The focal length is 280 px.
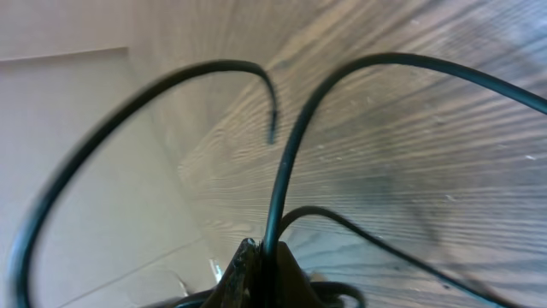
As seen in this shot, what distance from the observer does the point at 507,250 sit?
133mm

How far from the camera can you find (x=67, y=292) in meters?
0.692

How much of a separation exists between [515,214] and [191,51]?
38.8 cm

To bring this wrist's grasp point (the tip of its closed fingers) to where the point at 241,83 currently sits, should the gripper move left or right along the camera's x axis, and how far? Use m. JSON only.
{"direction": "left", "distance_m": 0.032}

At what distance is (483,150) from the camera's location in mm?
127

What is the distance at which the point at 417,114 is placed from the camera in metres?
0.147

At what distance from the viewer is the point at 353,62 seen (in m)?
0.169

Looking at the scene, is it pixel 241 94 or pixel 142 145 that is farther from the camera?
pixel 142 145

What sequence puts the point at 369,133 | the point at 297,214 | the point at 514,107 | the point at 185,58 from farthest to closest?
the point at 185,58, the point at 297,214, the point at 369,133, the point at 514,107

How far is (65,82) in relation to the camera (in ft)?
2.532

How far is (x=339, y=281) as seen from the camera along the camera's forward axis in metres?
0.274

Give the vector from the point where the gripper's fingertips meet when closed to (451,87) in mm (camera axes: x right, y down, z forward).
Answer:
(84, -65, 34)

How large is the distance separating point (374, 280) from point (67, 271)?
792mm

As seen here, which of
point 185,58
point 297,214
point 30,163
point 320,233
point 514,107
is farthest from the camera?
point 30,163

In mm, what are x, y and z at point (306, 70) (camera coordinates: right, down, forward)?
(26, -61, 206)

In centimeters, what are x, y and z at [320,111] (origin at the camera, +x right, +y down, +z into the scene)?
(3.7, -3.1, 21.0)

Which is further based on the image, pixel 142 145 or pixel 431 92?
pixel 142 145

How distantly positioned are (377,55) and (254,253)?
0.128 meters

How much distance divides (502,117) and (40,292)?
93.2 centimetres

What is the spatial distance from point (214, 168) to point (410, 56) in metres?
0.401

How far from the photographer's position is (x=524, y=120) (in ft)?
0.363

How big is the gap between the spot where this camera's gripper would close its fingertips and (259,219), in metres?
0.308

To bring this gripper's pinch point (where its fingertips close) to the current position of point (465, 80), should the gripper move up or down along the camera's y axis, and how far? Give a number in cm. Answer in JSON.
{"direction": "up", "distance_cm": 6.7}

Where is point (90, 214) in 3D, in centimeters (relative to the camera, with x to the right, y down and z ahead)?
(-49.0, 16.8, 74.5)

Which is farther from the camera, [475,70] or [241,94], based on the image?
[241,94]

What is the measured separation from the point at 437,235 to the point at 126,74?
3.023 ft

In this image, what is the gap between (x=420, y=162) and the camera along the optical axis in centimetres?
15.5
